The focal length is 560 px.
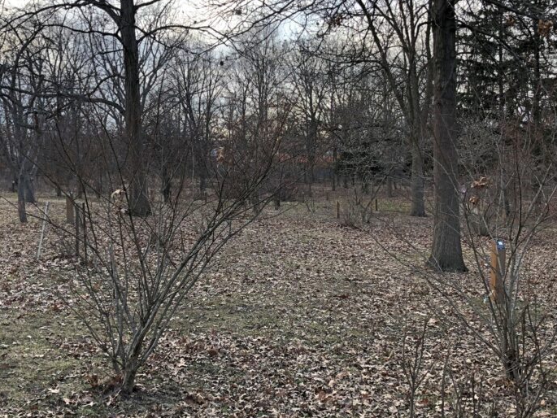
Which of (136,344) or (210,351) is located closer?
(136,344)

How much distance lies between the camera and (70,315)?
686 cm

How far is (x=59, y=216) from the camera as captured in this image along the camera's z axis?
53.4 feet

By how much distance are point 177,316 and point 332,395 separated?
9.41 ft

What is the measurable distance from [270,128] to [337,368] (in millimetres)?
2327

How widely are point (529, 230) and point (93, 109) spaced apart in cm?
371

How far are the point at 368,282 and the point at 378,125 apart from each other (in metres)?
15.0

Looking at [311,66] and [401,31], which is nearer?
[401,31]

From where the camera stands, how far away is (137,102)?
13306 mm

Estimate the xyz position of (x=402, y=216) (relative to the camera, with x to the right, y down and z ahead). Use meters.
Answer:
(4.84, 0.30, 21.67)

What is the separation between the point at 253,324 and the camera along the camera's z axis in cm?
662

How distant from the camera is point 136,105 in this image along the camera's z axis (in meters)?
12.2

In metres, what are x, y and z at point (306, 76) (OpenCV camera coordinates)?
(1.38, -6.42, 27.09)

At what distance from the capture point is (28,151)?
1353cm

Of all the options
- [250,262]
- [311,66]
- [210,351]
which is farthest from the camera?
[311,66]

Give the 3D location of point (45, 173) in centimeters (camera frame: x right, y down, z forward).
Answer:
(-176, -27, 418)

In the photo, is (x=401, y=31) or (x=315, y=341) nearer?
(x=315, y=341)

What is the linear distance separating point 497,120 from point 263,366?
12.5 feet

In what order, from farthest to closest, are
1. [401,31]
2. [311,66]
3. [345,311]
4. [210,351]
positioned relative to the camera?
[311,66] → [401,31] → [345,311] → [210,351]

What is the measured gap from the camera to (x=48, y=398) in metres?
4.38

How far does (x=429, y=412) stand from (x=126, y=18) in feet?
44.8

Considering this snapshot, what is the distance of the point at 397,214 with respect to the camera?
22.4 meters

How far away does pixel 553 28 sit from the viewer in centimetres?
697
